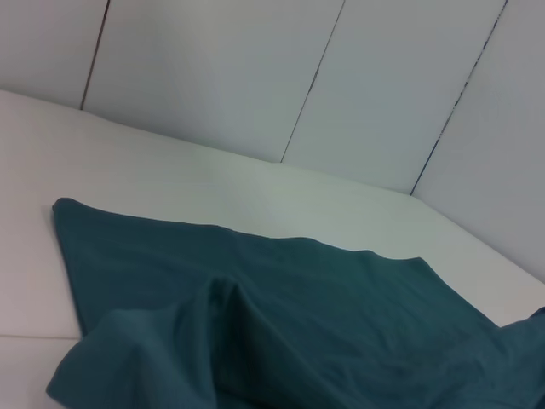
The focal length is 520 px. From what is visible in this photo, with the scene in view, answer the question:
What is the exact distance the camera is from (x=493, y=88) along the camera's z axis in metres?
1.142

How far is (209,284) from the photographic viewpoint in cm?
35.4

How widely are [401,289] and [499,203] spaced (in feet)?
1.773

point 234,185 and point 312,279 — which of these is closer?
point 312,279

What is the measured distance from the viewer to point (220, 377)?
0.357 metres

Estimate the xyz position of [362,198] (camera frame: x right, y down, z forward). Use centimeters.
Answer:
(19.3, -1.8, 104.4)

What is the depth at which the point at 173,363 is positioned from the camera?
0.288 metres

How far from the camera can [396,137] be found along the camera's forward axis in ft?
3.846

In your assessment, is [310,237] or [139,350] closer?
[139,350]

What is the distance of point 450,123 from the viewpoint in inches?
47.96

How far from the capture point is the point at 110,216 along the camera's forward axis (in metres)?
0.533

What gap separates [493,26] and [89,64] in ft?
2.837

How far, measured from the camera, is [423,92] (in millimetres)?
1151

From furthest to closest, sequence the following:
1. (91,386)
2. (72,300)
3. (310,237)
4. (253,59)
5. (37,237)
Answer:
(253,59), (310,237), (37,237), (72,300), (91,386)

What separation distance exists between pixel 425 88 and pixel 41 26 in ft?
2.547

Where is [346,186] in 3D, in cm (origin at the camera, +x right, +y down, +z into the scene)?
(16.8, -4.6, 109.3)

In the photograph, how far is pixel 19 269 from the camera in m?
0.403

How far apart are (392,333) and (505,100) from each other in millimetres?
778

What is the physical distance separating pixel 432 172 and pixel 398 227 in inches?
13.85

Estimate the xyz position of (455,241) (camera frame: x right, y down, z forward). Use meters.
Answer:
(0.366, 0.065, 1.014)

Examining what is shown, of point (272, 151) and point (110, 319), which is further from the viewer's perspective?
point (272, 151)

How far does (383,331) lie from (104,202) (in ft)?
1.078

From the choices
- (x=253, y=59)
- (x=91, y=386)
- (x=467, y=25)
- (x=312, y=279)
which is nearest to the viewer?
(x=91, y=386)
